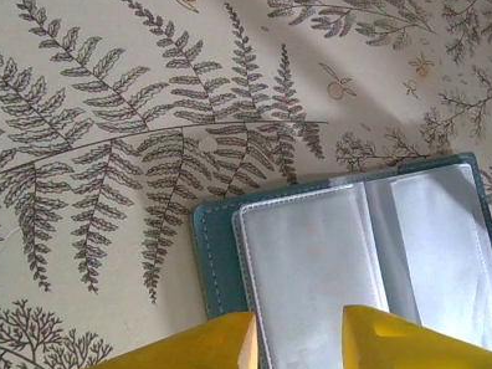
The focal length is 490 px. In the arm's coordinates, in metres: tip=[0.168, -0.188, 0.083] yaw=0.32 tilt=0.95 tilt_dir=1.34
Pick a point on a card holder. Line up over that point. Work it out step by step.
Card holder: at (387, 254)
Going straight down, the gripper lands at: (166, 325)
Gap right in the image ≈ 0.085 m
Gap up in the image ≈ 0.025 m
Image right, in the arm's axes = (cos(yaw), sin(yaw)) = (cos(0.32), sin(0.32)) = (0.949, 0.315)
Image up, in the arm's axes = (-sin(yaw), cos(yaw)) = (-0.315, 0.949)
Move = gap right × image right + gap up × image up = 0.085 × (0.949, 0.315) + 0.025 × (-0.315, 0.949) = (0.073, 0.051) m
Goal = tip + move = (0.168, -0.188) + (0.073, 0.051) = (0.241, -0.137) m
Distance to move = √(0.073² + 0.051²) = 0.089 m
Lined up already (within 0.02 m)? 0.089 ≥ 0.02, so no
